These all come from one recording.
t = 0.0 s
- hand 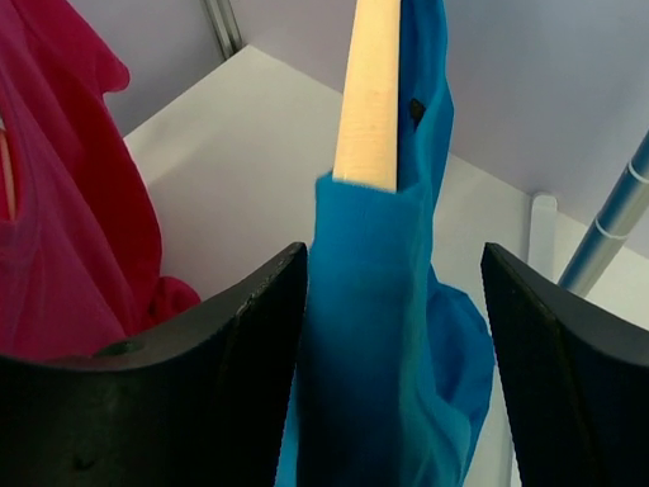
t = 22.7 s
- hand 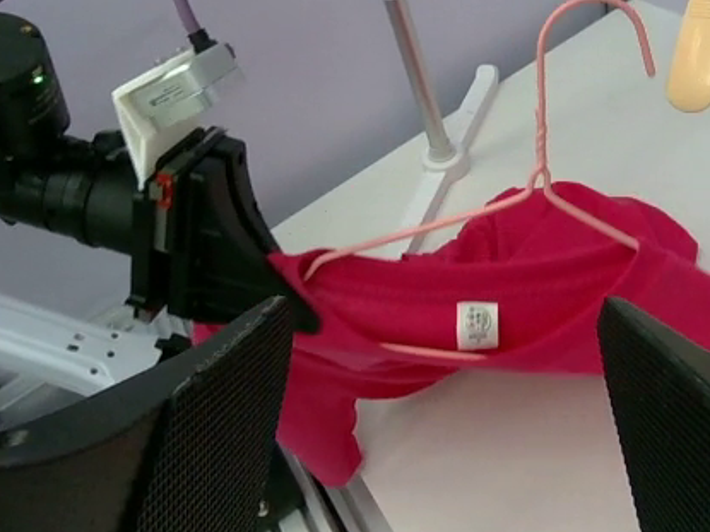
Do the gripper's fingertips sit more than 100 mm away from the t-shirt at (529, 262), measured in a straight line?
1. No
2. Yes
2.

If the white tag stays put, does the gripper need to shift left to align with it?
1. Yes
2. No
2.

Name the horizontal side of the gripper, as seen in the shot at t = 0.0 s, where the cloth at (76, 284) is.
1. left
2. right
1.

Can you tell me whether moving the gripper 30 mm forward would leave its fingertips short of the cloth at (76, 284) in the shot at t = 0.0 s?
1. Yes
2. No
1.

